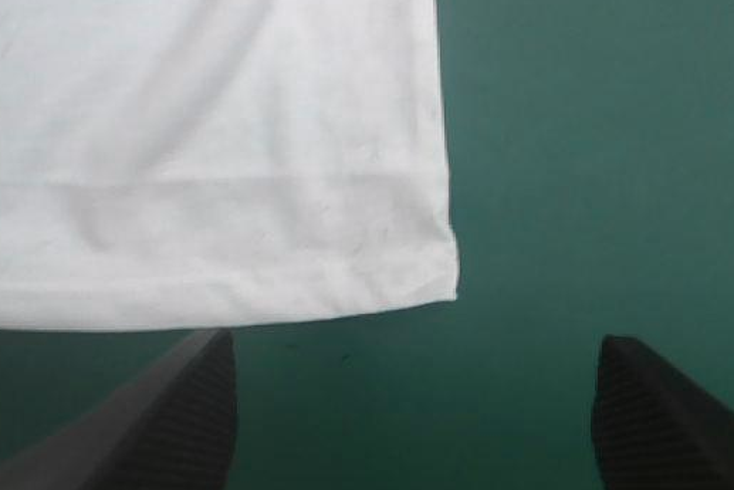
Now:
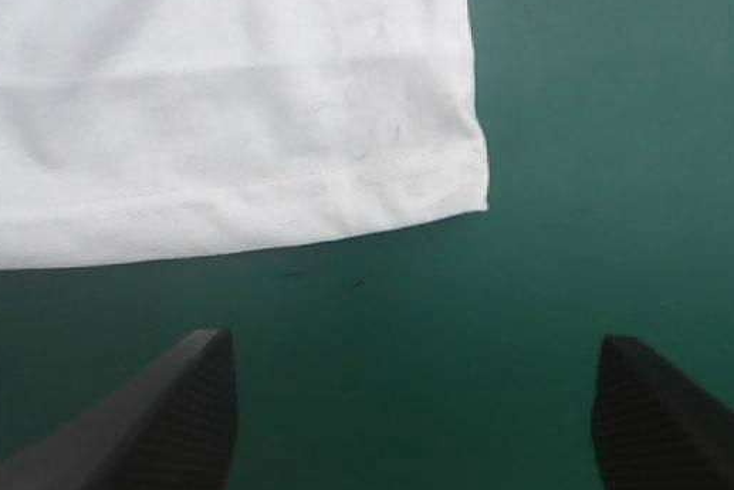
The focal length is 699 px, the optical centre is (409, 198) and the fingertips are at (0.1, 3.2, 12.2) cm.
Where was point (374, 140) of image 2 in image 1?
[366, 239]
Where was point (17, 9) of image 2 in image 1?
[87, 125]
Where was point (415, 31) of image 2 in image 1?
[402, 156]
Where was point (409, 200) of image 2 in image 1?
[392, 288]
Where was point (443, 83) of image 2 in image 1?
[423, 197]
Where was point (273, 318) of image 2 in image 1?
[272, 383]
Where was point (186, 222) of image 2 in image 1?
[207, 297]
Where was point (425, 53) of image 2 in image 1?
[409, 173]
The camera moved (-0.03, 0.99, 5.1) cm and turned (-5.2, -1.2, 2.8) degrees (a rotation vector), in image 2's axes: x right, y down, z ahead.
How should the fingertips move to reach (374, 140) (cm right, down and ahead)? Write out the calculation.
In image 1: (366, 239)
Lens distortion: small
Corrected for the turn = (366, 239) rotated by (5.2, 1.2, -2.8) degrees = (381, 177)
Disparity in y = 177 - 140 = 37 px
Pixels from centre = 177 - 198 = -21 px
Depth = (focal length * move down - pixels from centre * move ahead) / disparity = (699 * 0.99 - (-21) * 5.1) / 37 = (692.01 - (-107.1)) / 37 = 799.11 / 37 = 21.6 cm
Right of the camera = (x - centre x) * depth / focal length = (374 - 409) * 21.6 / 699 = -1.1 cm
Down from the camera = (y - centre y) * depth / focal length = (140 - 198) * 21.6 / 699 = -1.8 cm
From the fingertips = (right, down, depth) - fingertips = (-1.1, -1.8, 21.6) - (0.1, 3.2, 12.2) = (-1.2, -5.0, 9.4) cm
Would closing now pinch that exact spot? no
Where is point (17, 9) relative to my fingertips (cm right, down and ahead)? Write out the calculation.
In image 1: (87, 125)
Lens distortion: small
Corrected for the turn = (87, 125) rotated by (5.2, 1.2, -2.8) degrees = (96, 77)
Disparity in x = 96 - 17 = 79 px
Pixels from centre = 96 - 409 = -313 px
Depth = (focal length * move right - pixels from centre * move ahead) / disparity = (699 * (-0.03) - (-313) * 5.1) / 79 = (-20.97 - (-1596.3)) / 79 = 1575.33 / 79 = 19.9 cm
Right of the camera = (x - centre x) * depth / focal length = (17 - 409) * 19.9 / 699 = -11.2 cm
Down from the camera = (y - centre y) * depth / focal length = (9 - 198) * 19.9 / 699 = -5.4 cm
From the fingertips = (right, down, depth) - fingertips = (-11.2, -5.4, 19.9) - (0.1, 3.2, 12.2) = (-11.3, -8.6, 7.7) cm
Would closing now pinch that exact spot? no
